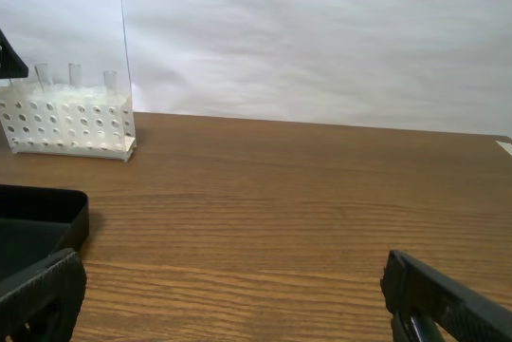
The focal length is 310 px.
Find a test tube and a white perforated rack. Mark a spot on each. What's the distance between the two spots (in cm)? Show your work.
Test tube: at (75, 66), depth ≈ 56.6 cm
White perforated rack: at (68, 120), depth ≈ 43.3 cm
Offset in the image plane ≈ 13.5 cm
Depth offset = 56.6 − 43.3 = 13.3 cm
Total distance = √(offset in the image plane² + depth offset²) = √(13.5² + 13.3²) = 19.0 cm
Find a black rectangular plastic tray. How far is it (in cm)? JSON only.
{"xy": [1, 224], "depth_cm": 33.2}
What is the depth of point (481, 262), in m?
0.337
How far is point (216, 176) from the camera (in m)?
0.447
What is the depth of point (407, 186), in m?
0.454
